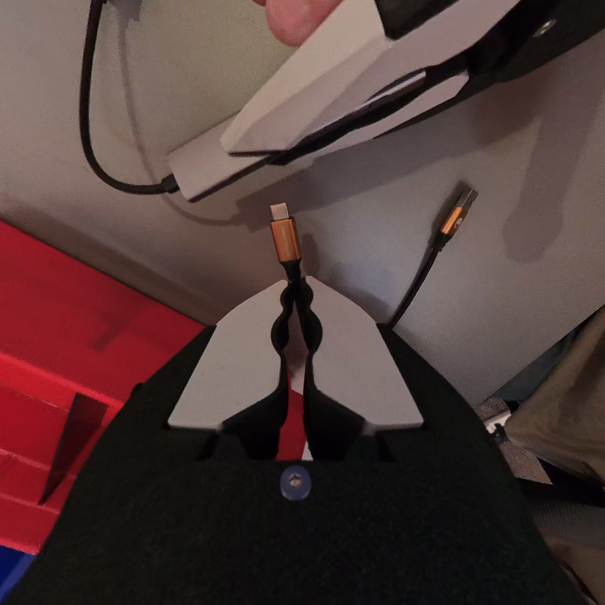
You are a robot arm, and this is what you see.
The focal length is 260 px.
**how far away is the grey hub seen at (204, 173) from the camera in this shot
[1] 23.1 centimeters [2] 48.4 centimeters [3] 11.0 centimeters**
3

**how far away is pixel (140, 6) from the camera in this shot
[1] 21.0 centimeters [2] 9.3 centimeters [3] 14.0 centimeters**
3

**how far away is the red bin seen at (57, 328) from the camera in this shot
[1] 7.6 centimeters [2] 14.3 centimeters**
2

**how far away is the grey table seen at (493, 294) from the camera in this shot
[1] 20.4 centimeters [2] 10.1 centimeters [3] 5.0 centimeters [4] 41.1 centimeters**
1

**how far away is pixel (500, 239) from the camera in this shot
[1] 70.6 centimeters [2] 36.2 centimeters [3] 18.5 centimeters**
3

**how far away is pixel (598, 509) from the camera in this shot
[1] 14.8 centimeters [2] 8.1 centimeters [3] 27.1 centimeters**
3

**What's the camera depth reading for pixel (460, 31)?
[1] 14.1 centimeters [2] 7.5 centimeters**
2

